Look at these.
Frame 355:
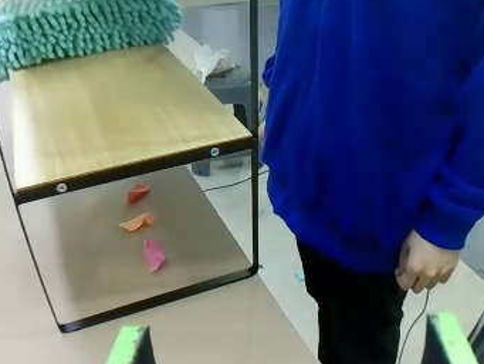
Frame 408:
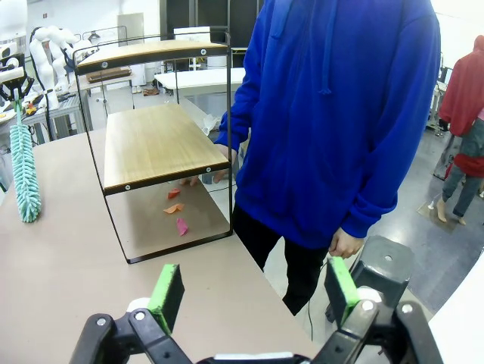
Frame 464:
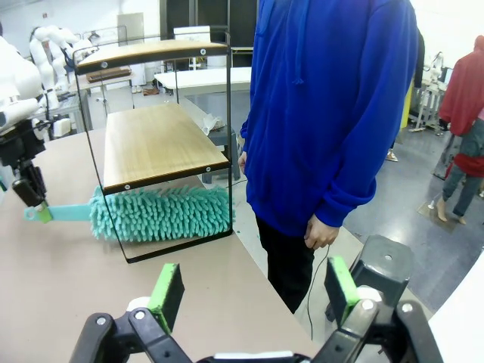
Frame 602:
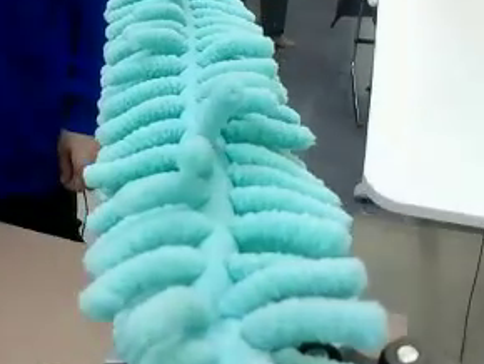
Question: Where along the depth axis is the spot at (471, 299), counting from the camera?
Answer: 1.534 meters

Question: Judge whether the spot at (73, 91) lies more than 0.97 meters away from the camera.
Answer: No

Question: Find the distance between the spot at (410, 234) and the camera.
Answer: 1.741 meters

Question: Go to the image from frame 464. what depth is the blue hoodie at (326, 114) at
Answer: 0.514 meters

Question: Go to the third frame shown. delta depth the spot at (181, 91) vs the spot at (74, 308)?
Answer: 1.327 meters

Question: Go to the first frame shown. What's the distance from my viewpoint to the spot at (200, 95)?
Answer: 0.503 meters

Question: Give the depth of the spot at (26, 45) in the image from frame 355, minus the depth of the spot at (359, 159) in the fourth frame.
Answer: -1.435 meters

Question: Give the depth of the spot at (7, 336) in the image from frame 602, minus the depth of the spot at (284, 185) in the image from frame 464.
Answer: -0.215 meters

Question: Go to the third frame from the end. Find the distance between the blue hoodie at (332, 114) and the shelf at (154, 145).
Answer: 0.326 meters

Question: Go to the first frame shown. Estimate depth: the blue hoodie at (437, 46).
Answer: 0.484 meters

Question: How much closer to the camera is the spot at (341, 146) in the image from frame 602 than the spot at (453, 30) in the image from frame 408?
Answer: 0.948 meters

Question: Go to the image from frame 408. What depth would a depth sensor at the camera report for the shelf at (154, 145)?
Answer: 0.483 meters

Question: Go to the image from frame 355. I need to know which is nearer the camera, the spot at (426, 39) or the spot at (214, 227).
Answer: The spot at (426, 39)

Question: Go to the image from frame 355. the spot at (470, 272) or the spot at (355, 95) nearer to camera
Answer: The spot at (355, 95)

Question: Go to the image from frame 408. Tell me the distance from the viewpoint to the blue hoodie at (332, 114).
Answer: 0.444 meters

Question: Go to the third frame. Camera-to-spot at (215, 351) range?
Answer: 0.322 meters

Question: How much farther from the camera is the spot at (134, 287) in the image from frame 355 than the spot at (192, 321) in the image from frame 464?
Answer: 0.145 meters

